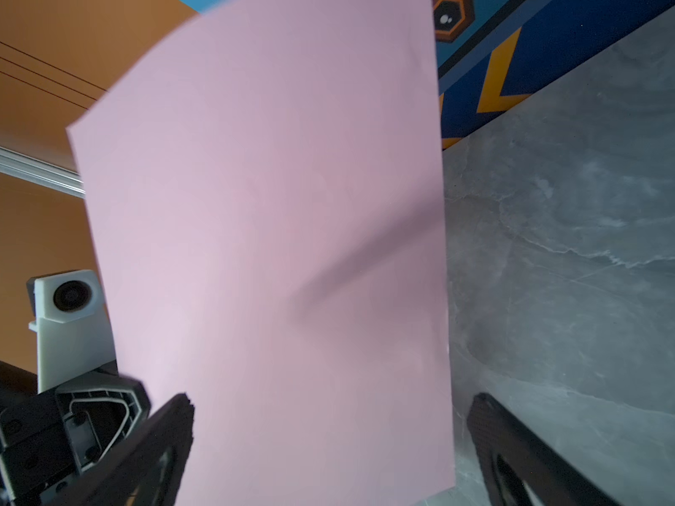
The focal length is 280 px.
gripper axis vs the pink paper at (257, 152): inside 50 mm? No
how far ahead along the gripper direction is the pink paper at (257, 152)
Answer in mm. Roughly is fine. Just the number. 68
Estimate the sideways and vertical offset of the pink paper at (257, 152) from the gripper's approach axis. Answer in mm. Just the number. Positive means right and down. (-34, -67)
